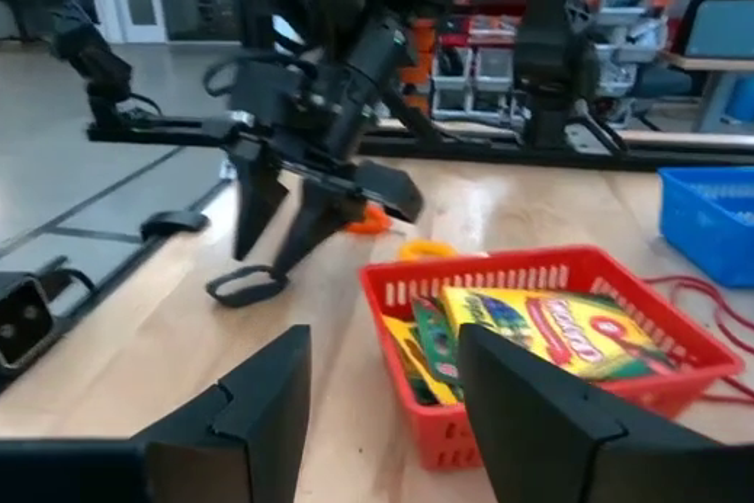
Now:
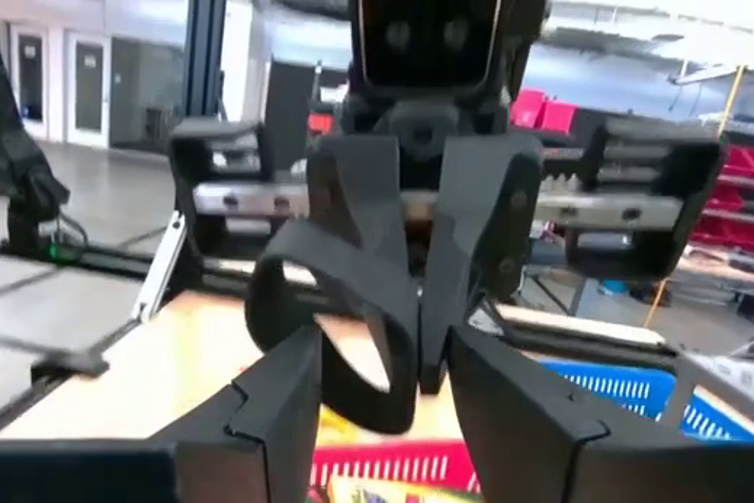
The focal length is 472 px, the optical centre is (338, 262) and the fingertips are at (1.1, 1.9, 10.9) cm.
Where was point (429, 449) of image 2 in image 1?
[546, 259]
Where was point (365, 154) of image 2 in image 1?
out of view
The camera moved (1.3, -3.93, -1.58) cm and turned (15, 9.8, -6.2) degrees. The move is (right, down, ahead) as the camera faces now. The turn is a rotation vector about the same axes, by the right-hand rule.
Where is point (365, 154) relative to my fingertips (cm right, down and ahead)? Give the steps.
Match in image 1: out of view, so can't triangulate
Depth by eye ≈ 15.0 cm
Right of the camera = (x − centre x) × depth ÷ focal length = (365 − 338) × 15.0 ÷ 472 = 0.9 cm
Down from the camera = (y − centre y) × depth ÷ focal length = (154 − 262) × 15.0 ÷ 472 = -3.4 cm
Offset = (right, down, depth) − fingertips = (0.9, -3.4, 15.0) − (1.1, 1.9, 10.9) = (-0.2, -5.3, 4.1) cm
Between the fingers? no
